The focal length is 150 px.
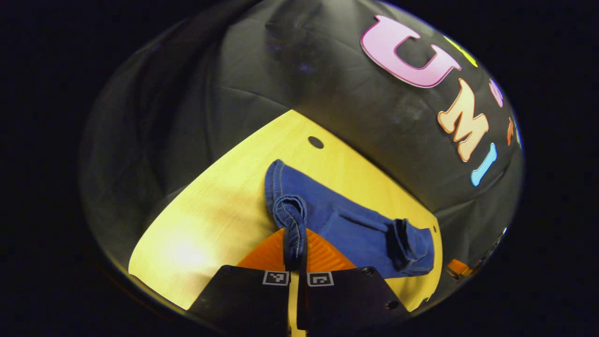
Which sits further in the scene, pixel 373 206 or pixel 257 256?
pixel 373 206

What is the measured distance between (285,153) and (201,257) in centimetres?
28.0

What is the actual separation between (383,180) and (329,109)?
1.122ft

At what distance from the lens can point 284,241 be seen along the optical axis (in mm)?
110

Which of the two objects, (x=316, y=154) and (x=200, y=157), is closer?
(x=316, y=154)

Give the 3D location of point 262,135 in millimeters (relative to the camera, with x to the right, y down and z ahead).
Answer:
(-88, -99, 341)

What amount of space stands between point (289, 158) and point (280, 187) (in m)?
0.11

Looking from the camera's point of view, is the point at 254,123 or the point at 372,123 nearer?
the point at 372,123

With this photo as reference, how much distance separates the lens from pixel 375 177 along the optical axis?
0.47 meters

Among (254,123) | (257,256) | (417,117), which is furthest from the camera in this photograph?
(254,123)

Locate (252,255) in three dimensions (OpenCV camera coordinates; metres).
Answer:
(-0.033, 0.067, 0.087)

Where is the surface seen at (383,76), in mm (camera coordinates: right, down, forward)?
(252, -324, 304)

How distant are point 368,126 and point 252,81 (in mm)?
444

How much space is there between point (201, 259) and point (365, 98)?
0.56 m

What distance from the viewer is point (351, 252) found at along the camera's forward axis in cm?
21.5

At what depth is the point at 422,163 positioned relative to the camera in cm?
43.7

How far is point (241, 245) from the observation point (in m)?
0.16

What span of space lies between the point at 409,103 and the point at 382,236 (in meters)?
0.44

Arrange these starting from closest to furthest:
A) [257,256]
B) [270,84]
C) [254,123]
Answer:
[257,256] → [270,84] → [254,123]

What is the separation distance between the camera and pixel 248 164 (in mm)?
264

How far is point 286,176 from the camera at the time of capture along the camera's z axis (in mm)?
265

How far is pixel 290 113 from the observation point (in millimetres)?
493

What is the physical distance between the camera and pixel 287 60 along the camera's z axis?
35.9cm
